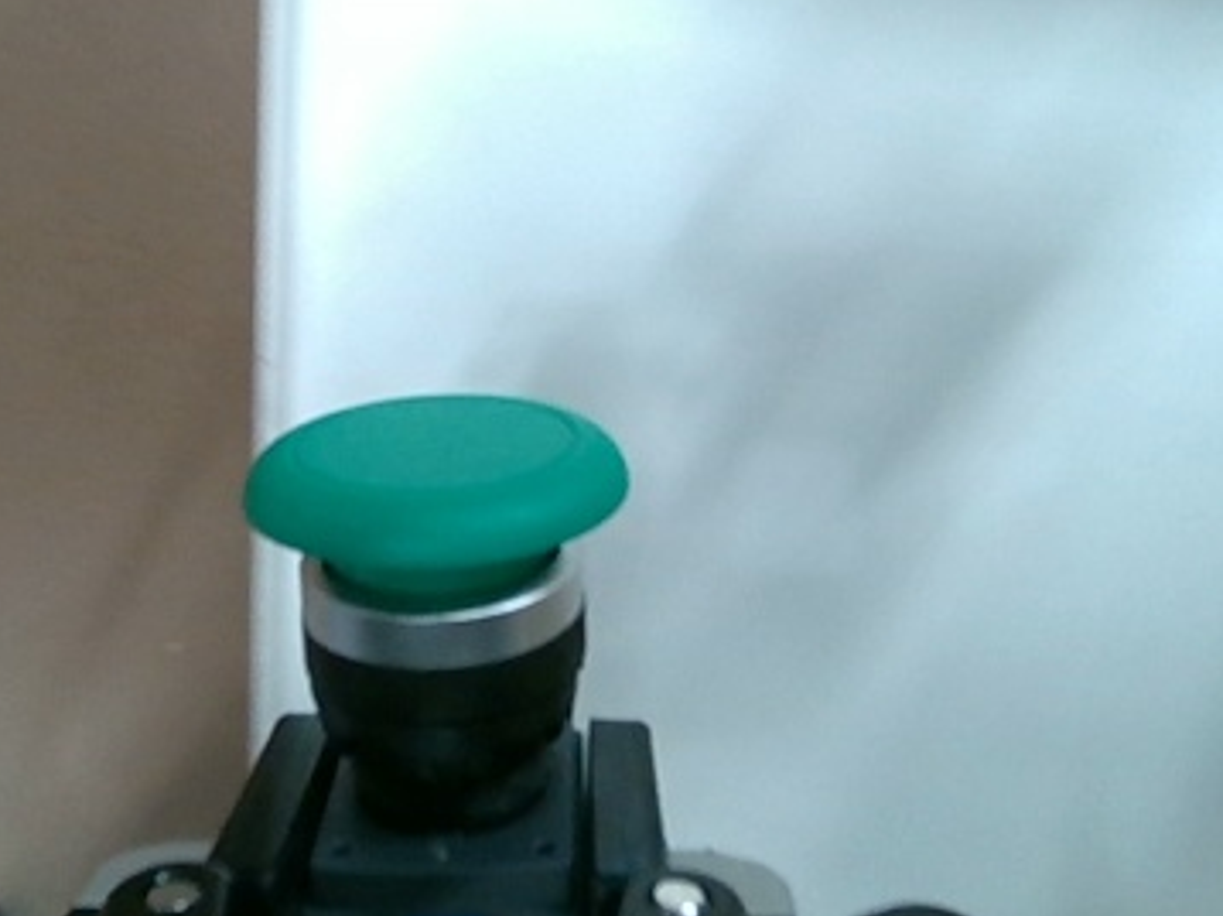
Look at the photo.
Q: How far should the jaws open to grab the green button at (435, 500)? Measure in mm. Digits only.
A: 36
Q: Is it the green button at (435, 500) or the white tray at (1067, 213) that's farther from the camera?
A: white tray
